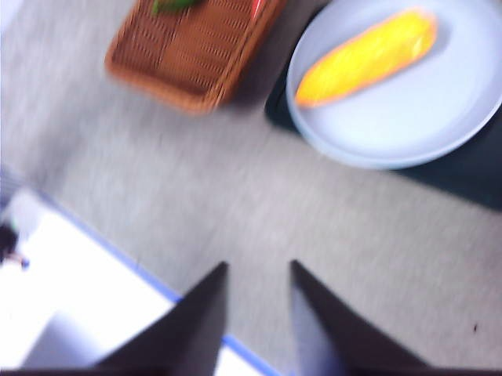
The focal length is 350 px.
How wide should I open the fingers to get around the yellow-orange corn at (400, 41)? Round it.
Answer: 2 inches
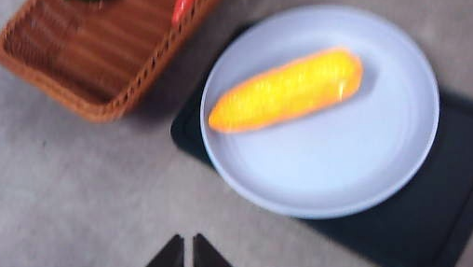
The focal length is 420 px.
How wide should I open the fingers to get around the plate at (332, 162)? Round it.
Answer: 8 inches
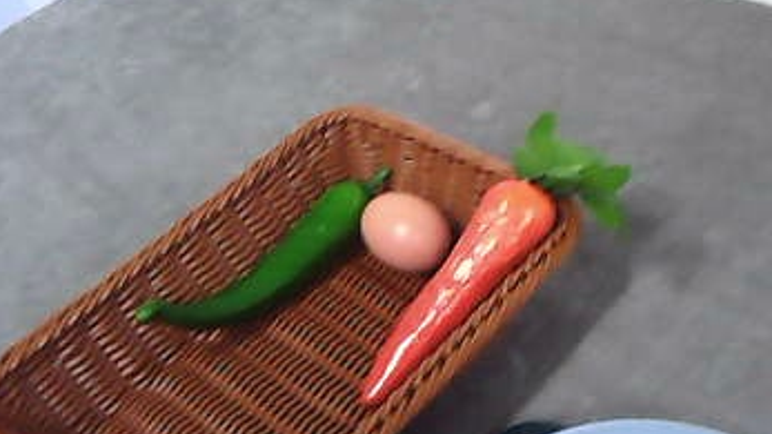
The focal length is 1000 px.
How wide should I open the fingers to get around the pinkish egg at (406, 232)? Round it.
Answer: 2 inches
